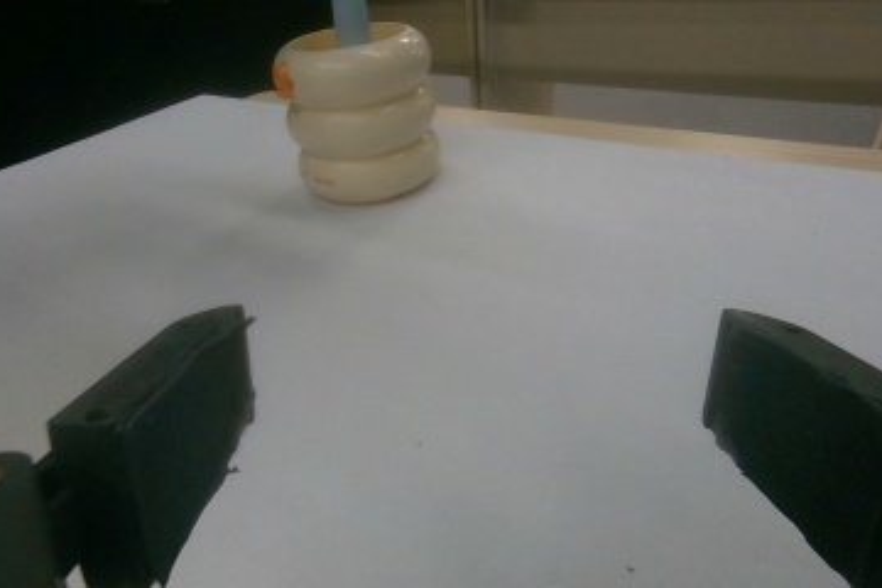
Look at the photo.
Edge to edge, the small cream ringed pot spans 97 mm.
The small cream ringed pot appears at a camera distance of 328 mm.
